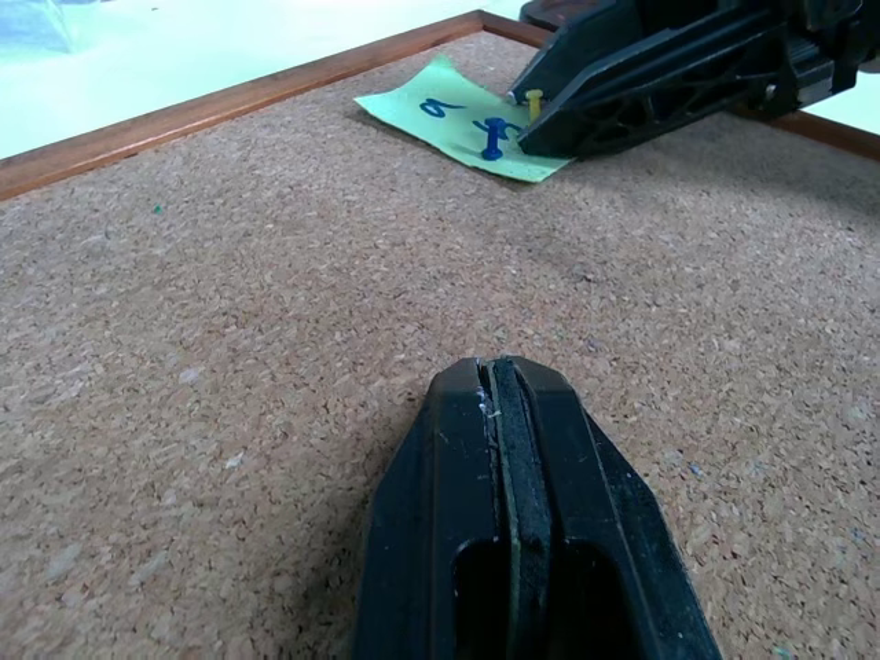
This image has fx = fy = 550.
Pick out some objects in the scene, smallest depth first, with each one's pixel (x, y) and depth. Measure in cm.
1. cork board: [216, 344], 11.8 cm
2. blue push pin: [492, 151], 17.9 cm
3. green sticky note: [440, 107], 20.4 cm

